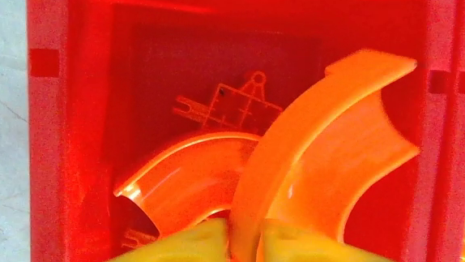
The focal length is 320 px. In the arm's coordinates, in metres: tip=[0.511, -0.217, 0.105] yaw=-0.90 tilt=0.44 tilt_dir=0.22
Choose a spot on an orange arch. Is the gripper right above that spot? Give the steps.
Orange arch: pixel (326, 139)
Spot straight below the gripper: (224, 197)
Offset right in the image ≈ 0.027 m
Offset up in the image ≈ 0.027 m
Image right, in the arm's axes = (cos(yaw), sin(yaw)) = (cos(-0.90), sin(-0.90)) = (0.622, -0.783)
Image up, in the arm's axes = (-sin(yaw), cos(yaw)) = (0.783, 0.622)
Move = offset right * image right + offset up * image up = 0.027 * (0.622, -0.783) + 0.027 * (0.783, 0.622) = (0.038, -0.004) m
Goal = tip + move = (0.511, -0.217) + (0.038, -0.004) = (0.549, -0.221) m
Length of the move = sqrt(0.038^2 + (-0.004)^2) = 0.038 m
Lined up (within 0.02 m)? 0.038 >= 0.02, so no
